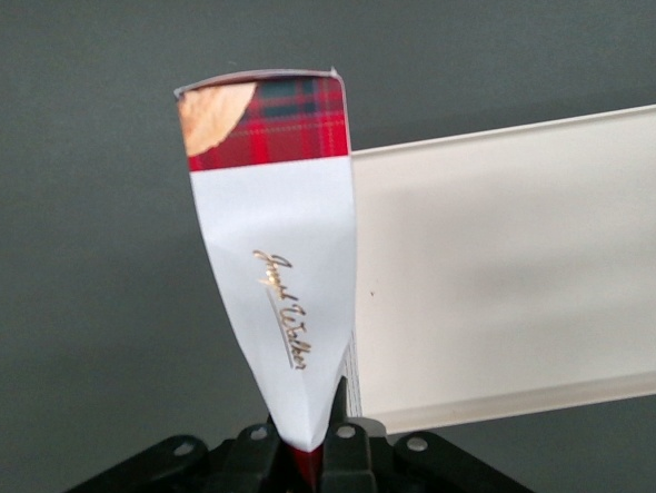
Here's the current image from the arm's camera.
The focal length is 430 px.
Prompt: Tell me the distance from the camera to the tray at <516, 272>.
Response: Roughly 39.8 cm.

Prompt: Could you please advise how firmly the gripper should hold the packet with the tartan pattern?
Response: Gently, to avoid crushing it

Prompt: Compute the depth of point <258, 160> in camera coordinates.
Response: Roughly 10.4 cm.

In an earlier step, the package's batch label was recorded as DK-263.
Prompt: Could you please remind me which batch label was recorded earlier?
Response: The recorded batch label was DK-263.

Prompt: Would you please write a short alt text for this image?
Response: A robotic gripper holding a tartan-patterned package next to an off-white tray-like container.

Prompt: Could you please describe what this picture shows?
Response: A black gripper holds a white and red tartan package with gold script lettering, with a pale, shallow box or tray beside it on a dark grey surface.

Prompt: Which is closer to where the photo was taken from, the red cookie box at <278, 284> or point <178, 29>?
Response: The red cookie box at <278, 284>.

